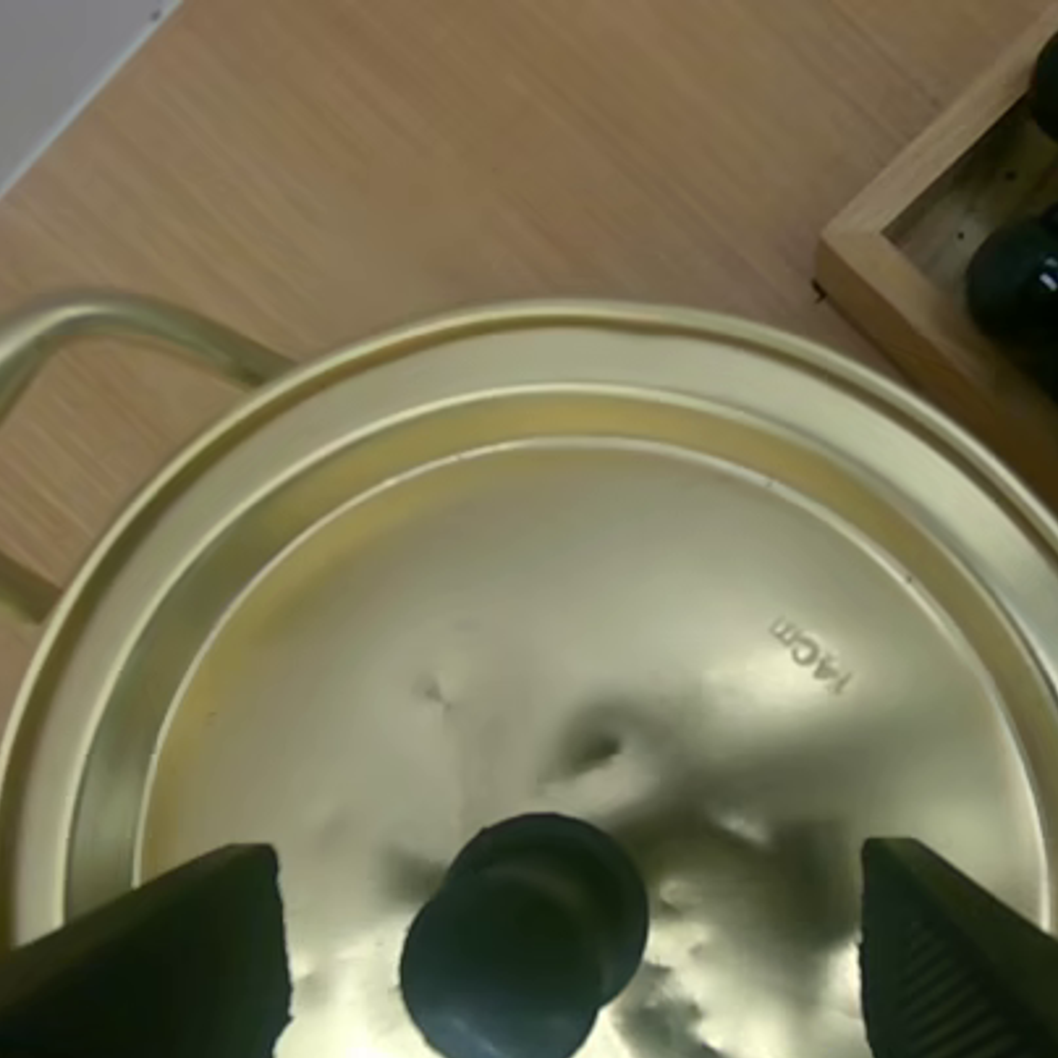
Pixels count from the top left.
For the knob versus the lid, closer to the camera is the knob.
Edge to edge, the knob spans 1 inch.
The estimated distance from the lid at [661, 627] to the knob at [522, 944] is 2 inches.
